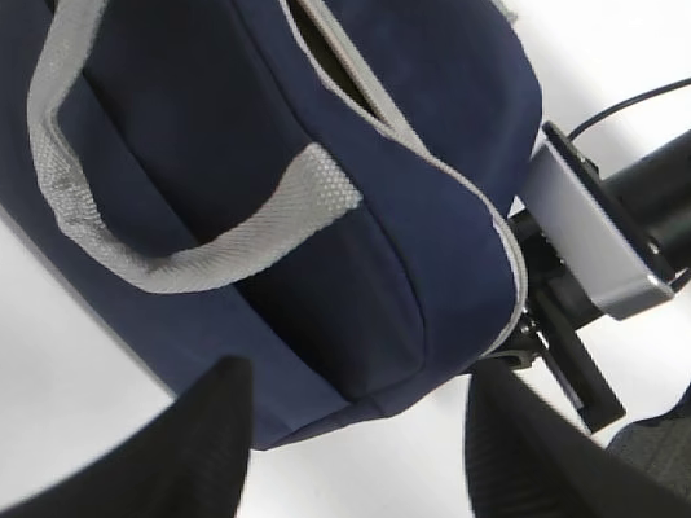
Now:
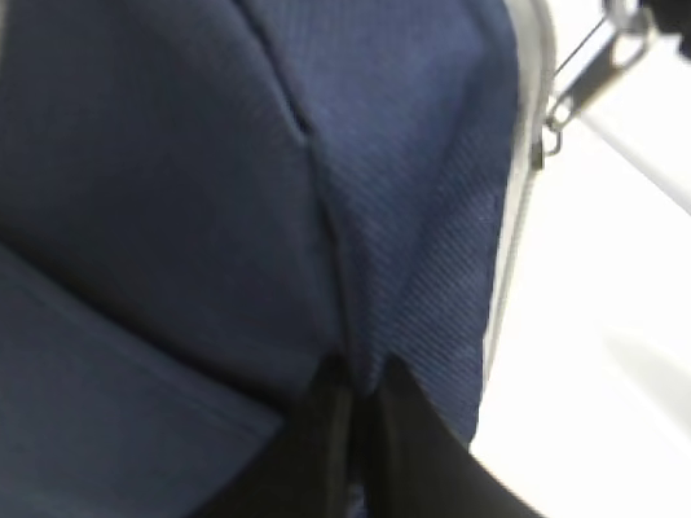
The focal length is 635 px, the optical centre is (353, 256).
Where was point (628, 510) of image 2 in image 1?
[637, 359]
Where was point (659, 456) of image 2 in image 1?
[684, 319]
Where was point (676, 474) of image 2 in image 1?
out of view
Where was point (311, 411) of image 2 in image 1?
on the gripper
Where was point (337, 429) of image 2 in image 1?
on the gripper
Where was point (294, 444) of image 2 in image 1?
on the gripper
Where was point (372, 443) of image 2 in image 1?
on the gripper
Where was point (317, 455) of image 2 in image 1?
on the gripper
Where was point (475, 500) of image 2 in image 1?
on the gripper
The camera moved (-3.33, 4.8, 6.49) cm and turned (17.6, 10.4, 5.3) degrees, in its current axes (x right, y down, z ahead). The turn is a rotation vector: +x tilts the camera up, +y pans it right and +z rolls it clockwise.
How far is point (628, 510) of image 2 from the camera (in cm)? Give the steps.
In image 1: (637, 359)
Lens distortion: small
Without the rotation = (637, 359) rotated by (-17.6, -10.4, -5.3) degrees = (544, 539)
Parallax in x = 544 − 628 = -84 px
Pixels from centre = 544 − 353 = 191 px
Depth = (focal length × move right − pixels from centre × move ahead) / parallax = (635 × (-3.33) − 191 × 6.49) / (-84) = (-2114.55 − 1239.59) / (-84) = -3354.14 / (-84) = 39.9 cm
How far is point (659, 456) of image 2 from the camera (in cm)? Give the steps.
In image 1: (684, 319)
Lens distortion: small
Without the rotation = (684, 319) rotated by (-17.6, -10.4, -5.3) degrees = (579, 489)
Parallax in x = 579 − 659 = -80 px
Pixels from centre = 579 − 353 = 226 px
Depth = (focal length × move right − pixels from centre × move ahead) / parallax = (635 × (-3.33) − 226 × 6.49) / (-80) = (-2114.55 − 1466.74) / (-80) = -3581.29 / (-80) = 44.8 cm
